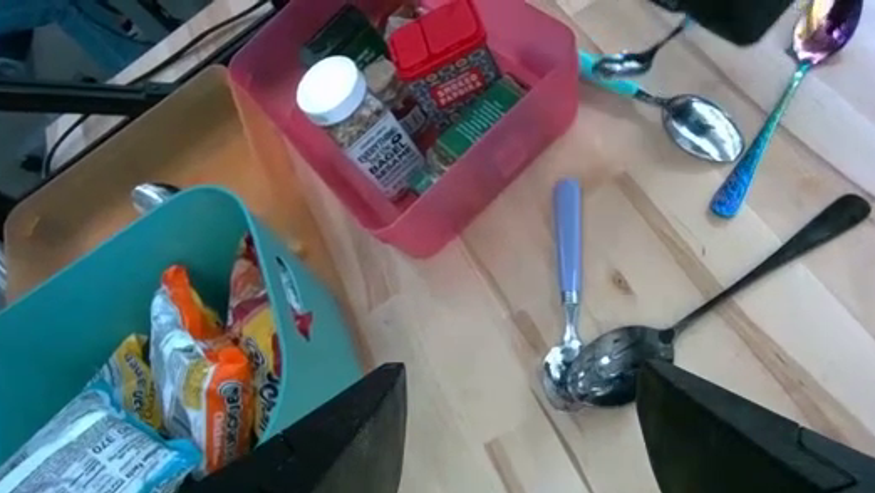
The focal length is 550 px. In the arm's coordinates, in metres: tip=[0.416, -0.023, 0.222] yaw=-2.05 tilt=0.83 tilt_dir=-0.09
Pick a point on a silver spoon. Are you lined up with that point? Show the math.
Silver spoon: at (684, 114)
Going straight down, the gripper lands at: (659, 480)
Offset right in the image ≈ 0.045 m
Offset up in the image ≈ 0.234 m
Image right, in the arm's axes = (cos(yaw), sin(yaw)) = (cos(-2.05), sin(-2.05)) = (-0.461, -0.887)
Image up, in the arm's axes = (-sin(yaw), cos(yaw)) = (0.887, -0.461)
Move = offset right × image right + offset up × image up = 0.045 × (-0.461, -0.887) + 0.234 × (0.887, -0.461) = (0.187, -0.148) m
Goal = tip + move = (0.416, -0.023) + (0.187, -0.148) = (0.603, -0.171) m
Distance to move = √(0.187² + (-0.148)²) = 0.238 m
Lined up (within 0.02 m)? 0.238 ≥ 0.02, so no
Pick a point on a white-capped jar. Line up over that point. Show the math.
White-capped jar: at (359, 124)
Going straight down, the gripper lands at: (659, 480)
Offset right in the image ≈ -0.153 m
Offset up in the image ≈ 0.216 m
Image right, in the arm's axes = (cos(yaw), sin(yaw)) = (cos(-2.05), sin(-2.05)) = (-0.461, -0.887)
Image up, in the arm's axes = (-sin(yaw), cos(yaw)) = (0.887, -0.461)
Move = offset right × image right + offset up × image up = -0.153 × (-0.461, -0.887) + 0.216 × (0.887, -0.461) = (0.262, 0.036) m
Goal = tip + move = (0.416, -0.023) + (0.262, 0.036) = (0.678, 0.013) m
Distance to move = √(0.262² + 0.036²) = 0.264 m
Lined up before moving (within 0.02 m)? 0.264 ≥ 0.02, so no
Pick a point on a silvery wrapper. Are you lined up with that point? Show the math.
Silvery wrapper: at (64, 453)
Going straight down, the gripper lands at: (659, 480)
Offset right in the image ≈ -0.328 m
Offset up in the image ≈ 0.012 m
Image right, in the arm's axes = (cos(yaw), sin(yaw)) = (cos(-2.05), sin(-2.05)) = (-0.461, -0.887)
Image up, in the arm's axes = (-sin(yaw), cos(yaw)) = (0.887, -0.461)
Move = offset right × image right + offset up × image up = -0.328 × (-0.461, -0.887) + 0.012 × (0.887, -0.461) = (0.162, 0.285) m
Goal = tip + move = (0.416, -0.023) + (0.162, 0.285) = (0.578, 0.262) m
Distance to move = √(0.162² + 0.285²) = 0.328 m
Lined up (within 0.02 m)? 0.328 ≥ 0.02, so no
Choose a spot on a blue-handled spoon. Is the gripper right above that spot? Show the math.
Blue-handled spoon: at (567, 267)
Going straight down, the gripper lands at: (659, 480)
Offset right in the image ≈ -0.042 m
Offset up in the image ≈ 0.134 m
Image right, in the arm's axes = (cos(yaw), sin(yaw)) = (cos(-2.05), sin(-2.05)) = (-0.461, -0.887)
Image up, in the arm's axes = (-sin(yaw), cos(yaw)) = (0.887, -0.461)
Move = offset right × image right + offset up × image up = -0.042 × (-0.461, -0.887) + 0.134 × (0.887, -0.461) = (0.138, -0.025) m
Goal = tip + move = (0.416, -0.023) + (0.138, -0.025) = (0.554, -0.048) m
Distance to move = √(0.138² + (-0.025)²) = 0.140 m
Lined up (within 0.02 m)? 0.140 ≥ 0.02, so no
